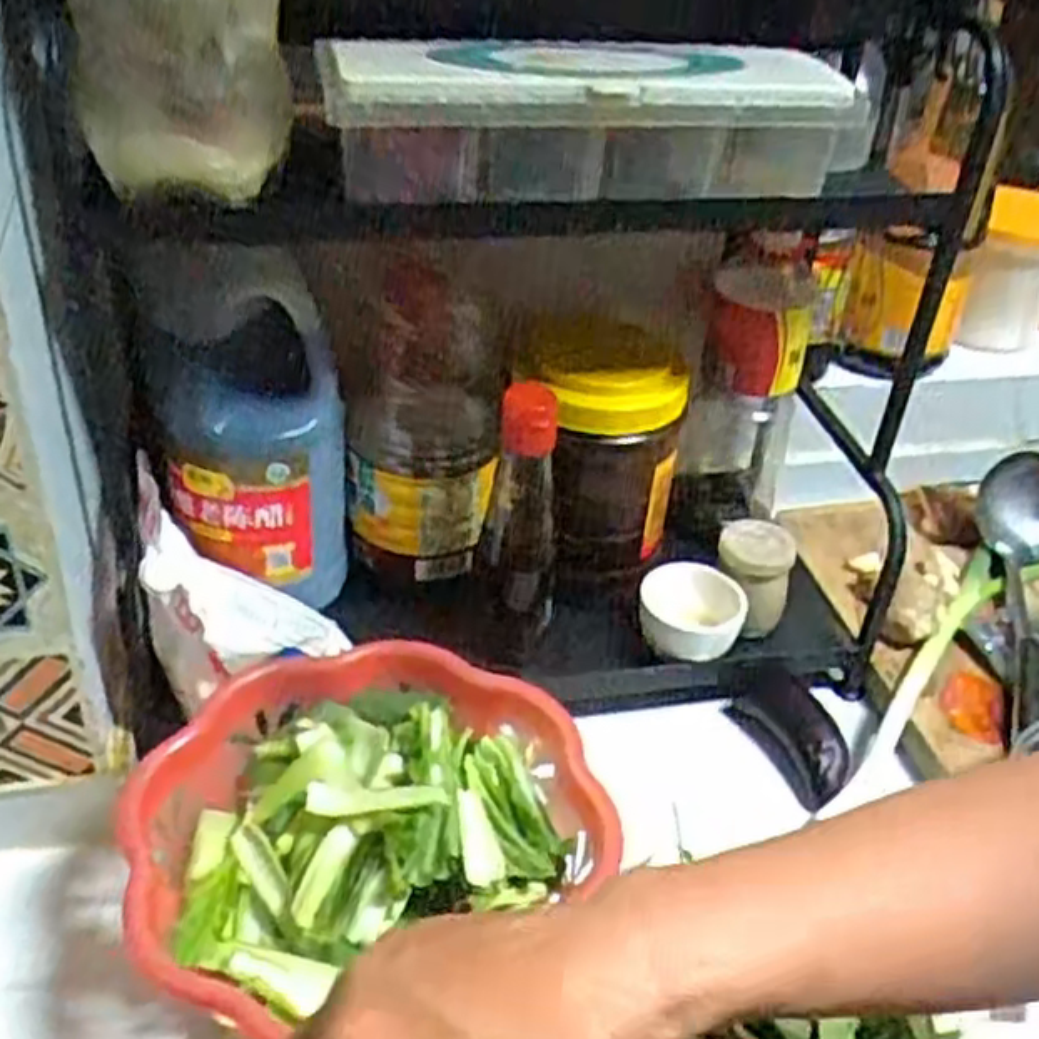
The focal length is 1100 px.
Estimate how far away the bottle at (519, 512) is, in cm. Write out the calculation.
Edge pixels: (522, 379), (516, 618)
Physical size: about 15.6 cm
Apparent size = sqrt((522 - 516)^2 + (618 - 379)^2) = 239 px
Distance = focal length * physical size / apparent size = 1100 * 15.6 / 239 = 71.8 cm
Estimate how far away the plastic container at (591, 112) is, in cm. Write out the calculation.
Edge pixels: (323, 112), (869, 112)
Physical size: about 29.0 cm
Apparent size = 869 - 323 = 546 px
Distance = focal length * physical size / apparent size = 1100 * 29.0 / 546 = 58.4 cm
